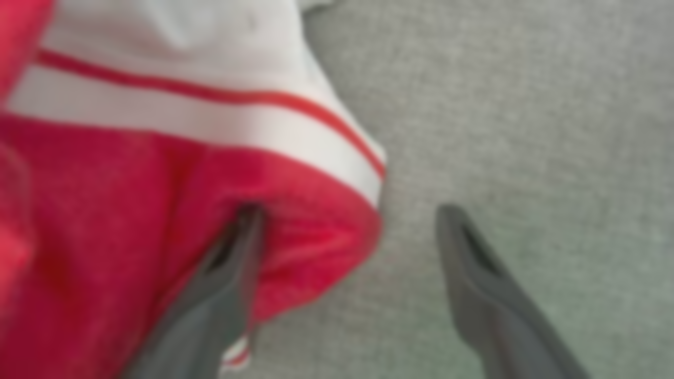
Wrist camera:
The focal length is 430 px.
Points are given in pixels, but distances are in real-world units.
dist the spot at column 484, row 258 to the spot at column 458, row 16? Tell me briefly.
Best guess: 7.0 centimetres.

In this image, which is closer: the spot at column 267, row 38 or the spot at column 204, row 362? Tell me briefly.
I'd say the spot at column 204, row 362.

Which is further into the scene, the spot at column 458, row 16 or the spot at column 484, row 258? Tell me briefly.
The spot at column 458, row 16 is further away.

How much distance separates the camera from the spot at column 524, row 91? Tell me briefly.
Its depth is about 11.4 centimetres.

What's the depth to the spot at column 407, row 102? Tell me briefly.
About 11.8 centimetres from the camera.

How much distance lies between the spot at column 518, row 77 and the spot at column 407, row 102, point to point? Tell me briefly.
Best guess: 3.1 centimetres.

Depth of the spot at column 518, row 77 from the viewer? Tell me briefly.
Its depth is about 11.5 centimetres.

